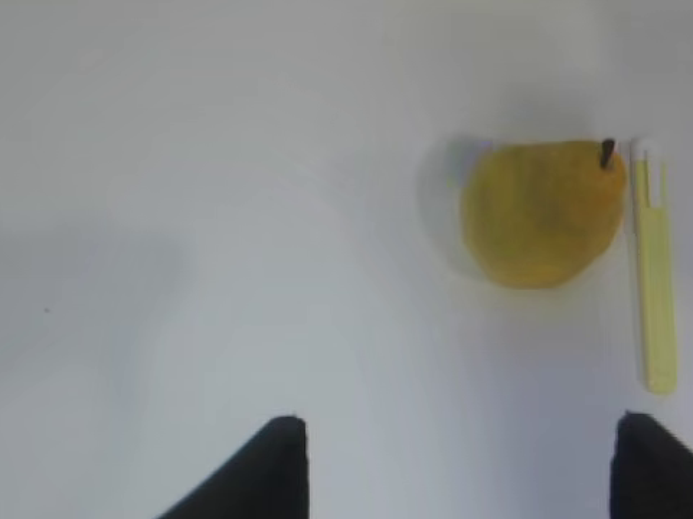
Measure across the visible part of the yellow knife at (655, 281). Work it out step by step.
Actual size ≈ 13.0 cm
Edge pixels: (646, 138), (663, 394)
Size in the image = √((663 − 646)² + (394 − 138)²) = 257 px
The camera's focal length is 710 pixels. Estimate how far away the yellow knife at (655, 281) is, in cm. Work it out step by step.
Distance = focal length × actual size ÷ size in the image = 710 × 13.0 ÷ 257 = 35.9 cm
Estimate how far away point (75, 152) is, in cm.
34.7
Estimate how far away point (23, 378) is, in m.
0.333
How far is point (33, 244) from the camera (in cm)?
34.0
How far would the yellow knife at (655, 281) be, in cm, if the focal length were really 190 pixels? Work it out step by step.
Distance = focal length × actual size ÷ size in the image = 190 × 13.0 ÷ 257 = 9.6 cm
